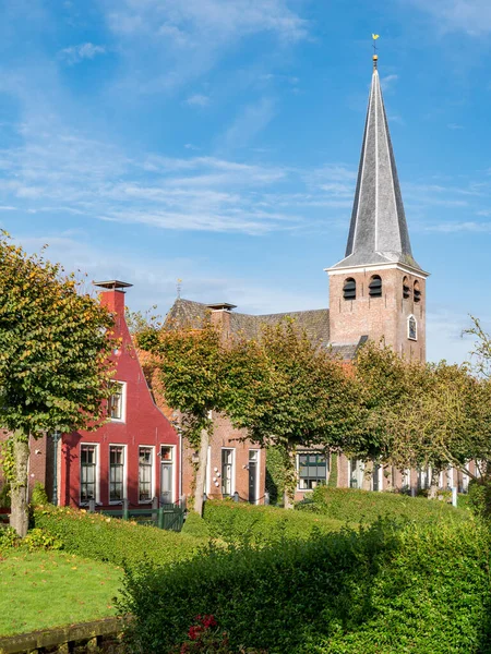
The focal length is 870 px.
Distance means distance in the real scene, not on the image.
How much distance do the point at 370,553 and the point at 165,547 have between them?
27.9 ft

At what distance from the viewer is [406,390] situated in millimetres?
36969

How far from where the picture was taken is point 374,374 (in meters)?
36.6

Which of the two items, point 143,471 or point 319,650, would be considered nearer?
point 319,650

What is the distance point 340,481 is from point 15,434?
30631 millimetres

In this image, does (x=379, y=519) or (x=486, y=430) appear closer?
(x=379, y=519)

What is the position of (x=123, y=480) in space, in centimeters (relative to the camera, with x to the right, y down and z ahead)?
(-440, 554, 3138)

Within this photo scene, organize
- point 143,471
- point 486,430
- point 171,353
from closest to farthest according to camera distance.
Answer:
point 171,353
point 143,471
point 486,430

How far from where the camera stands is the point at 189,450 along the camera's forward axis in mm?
38188

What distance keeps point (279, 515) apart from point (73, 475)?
773 centimetres

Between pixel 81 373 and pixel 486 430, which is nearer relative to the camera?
pixel 81 373

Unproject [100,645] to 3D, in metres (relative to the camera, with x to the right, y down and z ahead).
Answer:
(-2.04, 4.51, 12.27)

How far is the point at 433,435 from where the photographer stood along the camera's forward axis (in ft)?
106

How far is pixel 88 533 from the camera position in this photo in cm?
1880

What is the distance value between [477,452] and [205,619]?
3142cm

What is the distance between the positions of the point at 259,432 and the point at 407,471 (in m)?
27.6

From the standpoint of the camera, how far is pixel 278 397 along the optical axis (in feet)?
98.3

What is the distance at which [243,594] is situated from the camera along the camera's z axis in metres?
9.41

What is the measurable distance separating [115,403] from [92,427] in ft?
35.9

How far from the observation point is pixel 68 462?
93.8 ft

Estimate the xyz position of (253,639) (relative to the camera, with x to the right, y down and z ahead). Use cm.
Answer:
(9, 342, 949)

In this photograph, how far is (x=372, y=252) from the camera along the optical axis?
57.4 meters

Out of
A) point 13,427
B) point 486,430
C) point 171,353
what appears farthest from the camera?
point 486,430
